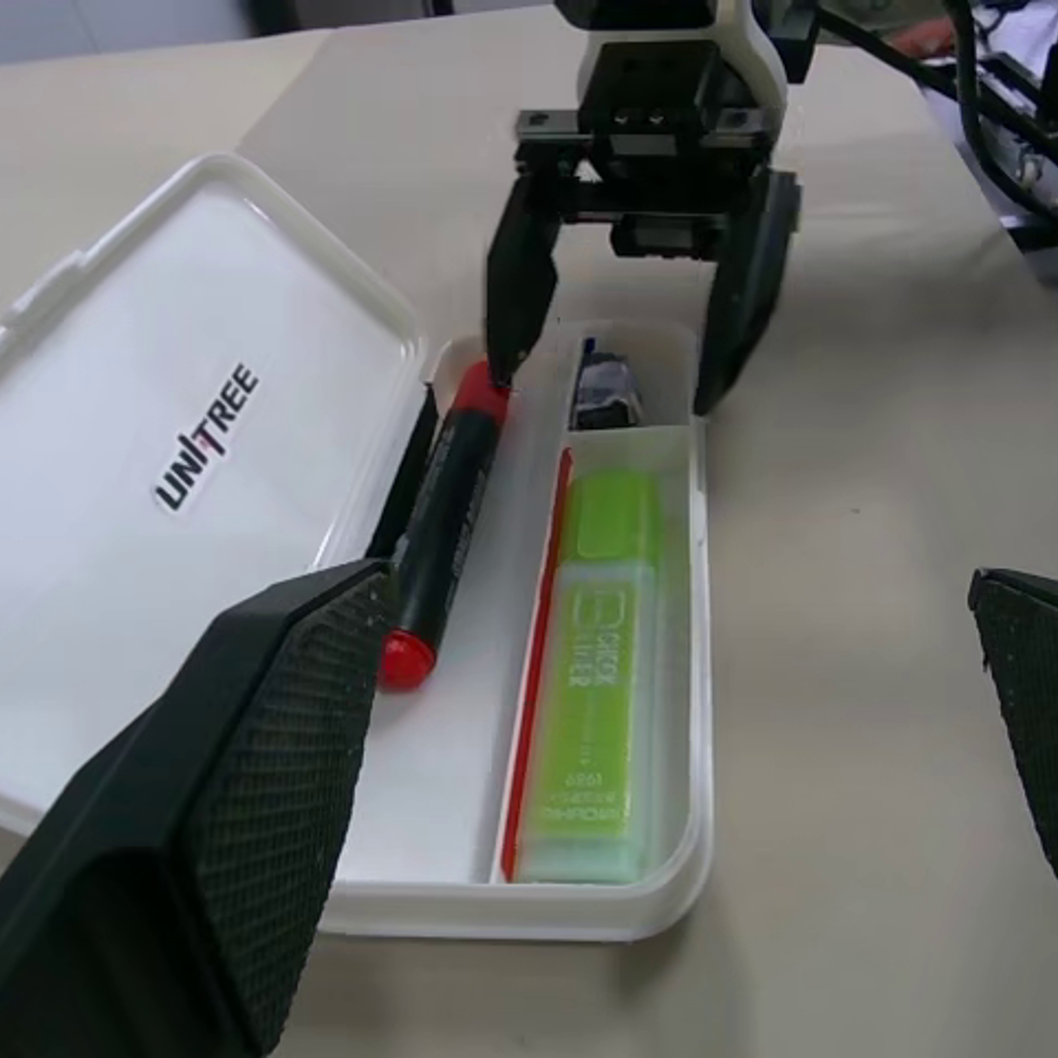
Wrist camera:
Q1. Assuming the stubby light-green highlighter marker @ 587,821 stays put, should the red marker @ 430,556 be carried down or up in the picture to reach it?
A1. Down

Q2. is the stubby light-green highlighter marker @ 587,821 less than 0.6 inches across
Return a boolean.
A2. False

